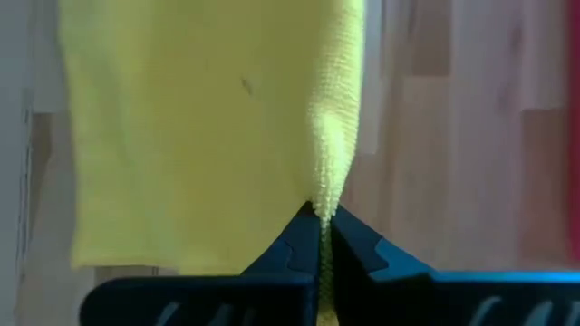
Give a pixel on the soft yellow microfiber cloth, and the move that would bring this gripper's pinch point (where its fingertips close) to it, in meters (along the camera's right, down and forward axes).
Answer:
(199, 136), offset (-0.068, -0.036, 0.075)

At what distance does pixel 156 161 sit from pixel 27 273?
110 millimetres

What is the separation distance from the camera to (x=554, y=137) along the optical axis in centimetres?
18.3

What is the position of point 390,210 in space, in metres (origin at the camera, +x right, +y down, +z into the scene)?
(0.061, 0.029, 0.183)

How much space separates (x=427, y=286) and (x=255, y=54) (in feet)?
0.566

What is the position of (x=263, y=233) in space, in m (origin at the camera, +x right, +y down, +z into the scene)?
(-0.017, 0.042, 0.177)

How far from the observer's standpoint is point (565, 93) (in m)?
0.183

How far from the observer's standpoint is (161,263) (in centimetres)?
18.3

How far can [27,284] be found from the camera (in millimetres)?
186

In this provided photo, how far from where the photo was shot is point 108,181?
186 mm

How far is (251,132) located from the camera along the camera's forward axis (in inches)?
7.18

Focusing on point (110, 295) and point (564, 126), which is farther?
point (564, 126)

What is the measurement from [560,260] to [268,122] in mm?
200

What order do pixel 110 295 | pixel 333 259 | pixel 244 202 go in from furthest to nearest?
1. pixel 244 202
2. pixel 333 259
3. pixel 110 295

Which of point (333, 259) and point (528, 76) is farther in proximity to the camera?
point (528, 76)

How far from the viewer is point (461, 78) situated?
0.184 metres

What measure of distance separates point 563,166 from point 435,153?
0.263 feet

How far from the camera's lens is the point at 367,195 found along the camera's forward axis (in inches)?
7.24
